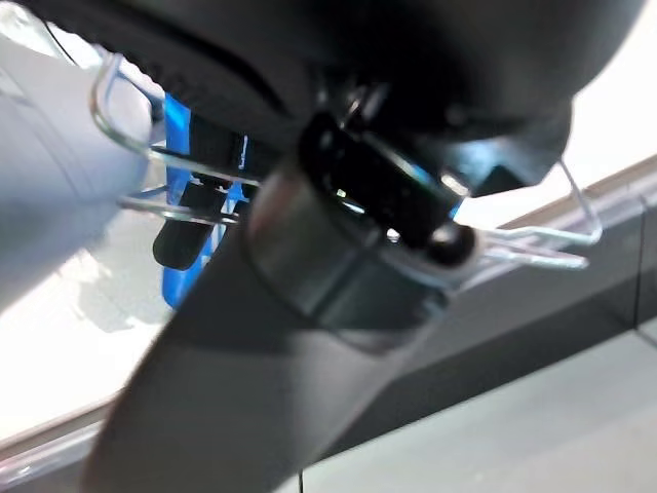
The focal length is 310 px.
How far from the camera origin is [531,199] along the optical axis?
0.579 meters

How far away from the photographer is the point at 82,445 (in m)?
0.537

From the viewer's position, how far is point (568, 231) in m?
0.504

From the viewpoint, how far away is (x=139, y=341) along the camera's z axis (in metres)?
0.601

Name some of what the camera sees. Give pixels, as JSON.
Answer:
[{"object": "wire handles", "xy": [154, 154]}]

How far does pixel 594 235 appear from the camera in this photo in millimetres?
507

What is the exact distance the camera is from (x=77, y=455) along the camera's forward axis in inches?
21.16
